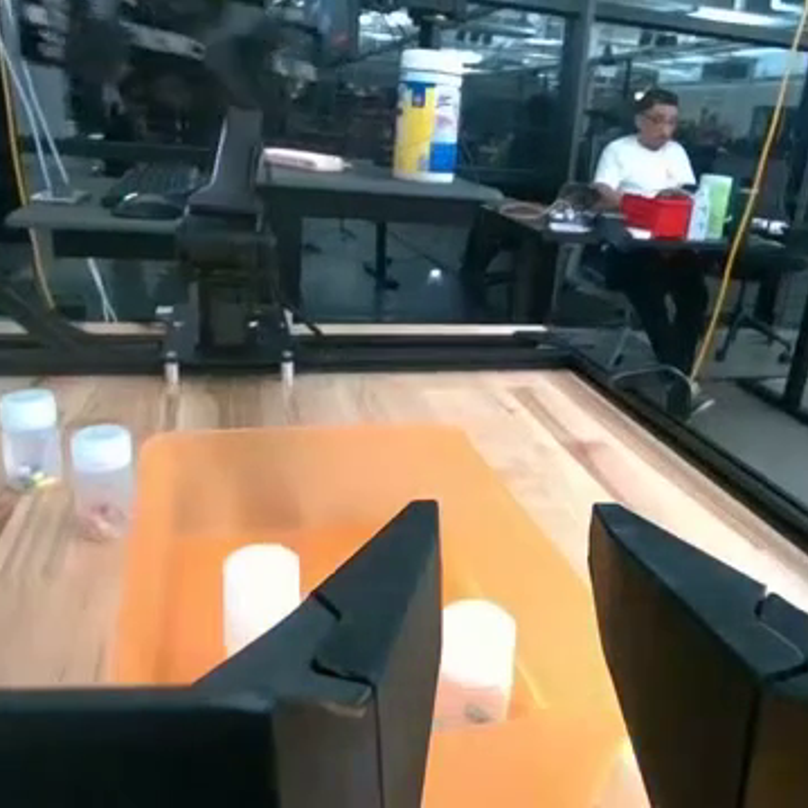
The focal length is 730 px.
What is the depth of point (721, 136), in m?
3.468
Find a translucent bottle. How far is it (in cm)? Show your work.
Location: (25, 406)
Endpoints: (26, 390), (34, 486)
Span in pixels = sqrt((34 - 26)^2 + (486 - 390)^2) = 96 px
Actual span: about 6.5 cm
Distance from the camera = focal length * actual span / span in pixels = 730 * 6.5 / 96 = 49.4 cm
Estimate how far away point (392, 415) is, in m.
0.655
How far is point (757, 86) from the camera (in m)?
3.439
